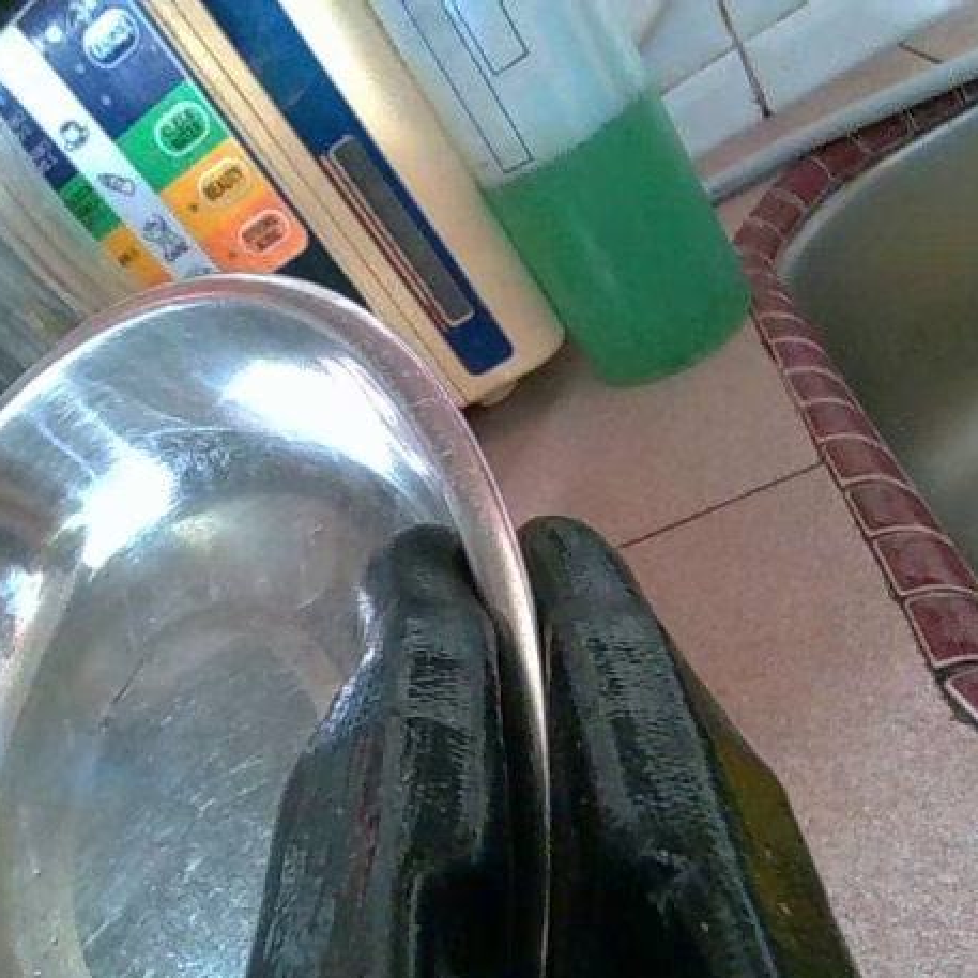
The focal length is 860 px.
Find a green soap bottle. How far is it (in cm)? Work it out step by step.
Pixel: (536, 84)
Endpoints: (491, 206), (662, 104)
Span in the image = sqrt((662 - 491)^2 + (206 - 104)^2) = 199 px
Real span ≈ 5.9 cm
Depth = focal length * real span / span in the image = 860 * 5.9 / 199 = 25.5 cm
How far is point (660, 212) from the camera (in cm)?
26.4
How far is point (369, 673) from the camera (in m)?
0.072
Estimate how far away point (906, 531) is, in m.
0.187
